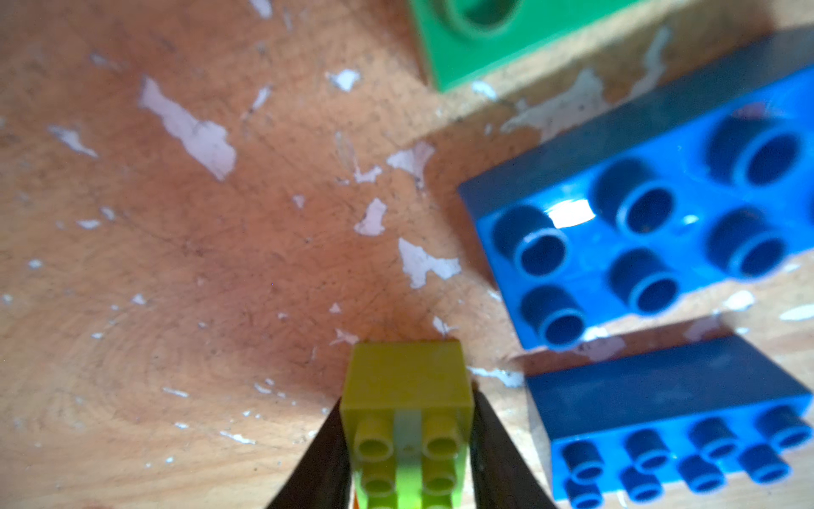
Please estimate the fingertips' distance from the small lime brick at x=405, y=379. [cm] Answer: It's 2.8 centimetres.
